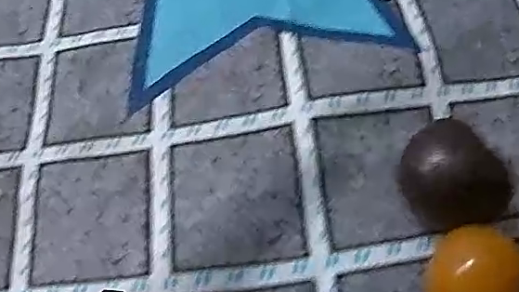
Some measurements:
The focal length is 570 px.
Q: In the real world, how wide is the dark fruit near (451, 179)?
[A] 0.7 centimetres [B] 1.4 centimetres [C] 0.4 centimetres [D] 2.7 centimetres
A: D
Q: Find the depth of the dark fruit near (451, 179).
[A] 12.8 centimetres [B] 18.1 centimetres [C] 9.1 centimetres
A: A
